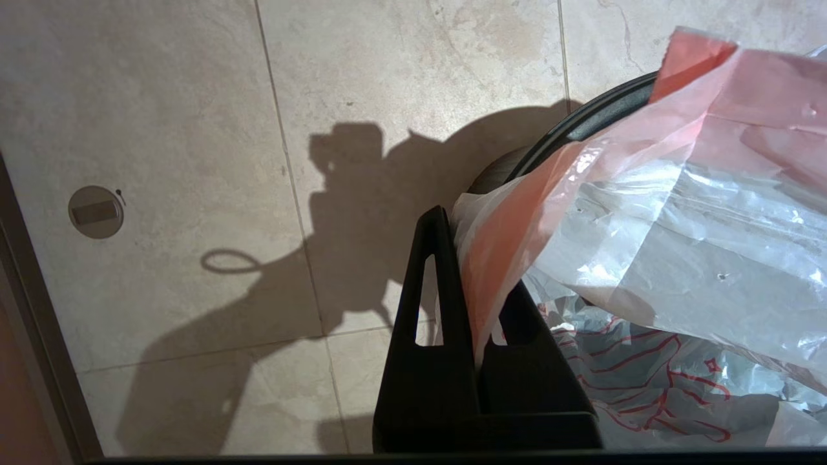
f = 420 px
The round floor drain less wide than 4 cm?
No
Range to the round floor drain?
46.0 cm
